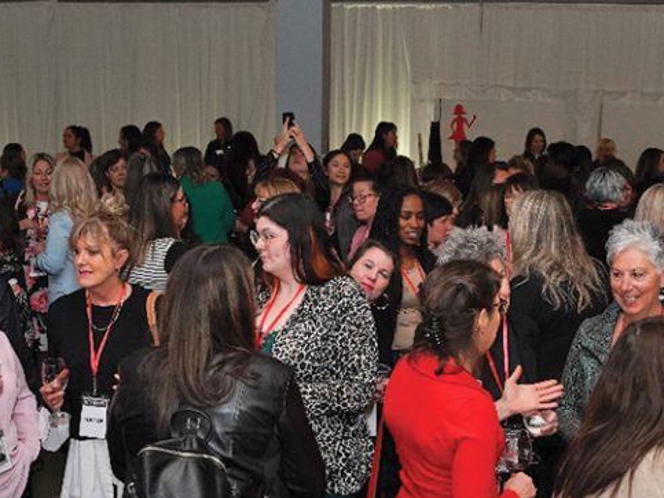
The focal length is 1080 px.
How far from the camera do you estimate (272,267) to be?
3196 millimetres

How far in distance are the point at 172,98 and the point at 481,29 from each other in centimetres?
402

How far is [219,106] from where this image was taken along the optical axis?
13.9 meters

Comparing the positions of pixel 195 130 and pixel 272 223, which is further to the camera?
pixel 195 130

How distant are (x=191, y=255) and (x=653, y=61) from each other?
11035 millimetres

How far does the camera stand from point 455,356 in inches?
101

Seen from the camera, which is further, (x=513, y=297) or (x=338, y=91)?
(x=338, y=91)

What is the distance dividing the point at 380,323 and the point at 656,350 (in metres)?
2.34

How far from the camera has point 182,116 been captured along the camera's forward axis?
14.1 m

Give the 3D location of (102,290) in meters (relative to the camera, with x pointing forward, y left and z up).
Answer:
(3.52, 0.74, -0.14)

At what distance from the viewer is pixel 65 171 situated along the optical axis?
5344 millimetres

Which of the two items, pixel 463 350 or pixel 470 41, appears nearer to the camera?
pixel 463 350

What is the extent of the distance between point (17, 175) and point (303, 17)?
259 cm

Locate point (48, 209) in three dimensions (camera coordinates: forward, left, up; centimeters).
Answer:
(551, 143, 19)

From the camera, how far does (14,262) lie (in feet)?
16.4

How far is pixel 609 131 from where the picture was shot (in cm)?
1288

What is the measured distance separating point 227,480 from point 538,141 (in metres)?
8.76

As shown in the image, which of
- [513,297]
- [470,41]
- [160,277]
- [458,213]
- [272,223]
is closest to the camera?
[272,223]

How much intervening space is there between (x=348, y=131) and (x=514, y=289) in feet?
32.5

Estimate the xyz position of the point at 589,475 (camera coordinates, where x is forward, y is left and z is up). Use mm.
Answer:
(2109, -513, -451)

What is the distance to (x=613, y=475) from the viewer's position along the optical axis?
207 cm

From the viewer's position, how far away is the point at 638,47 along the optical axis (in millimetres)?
12550

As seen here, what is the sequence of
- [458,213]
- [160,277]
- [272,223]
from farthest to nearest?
[458,213], [160,277], [272,223]
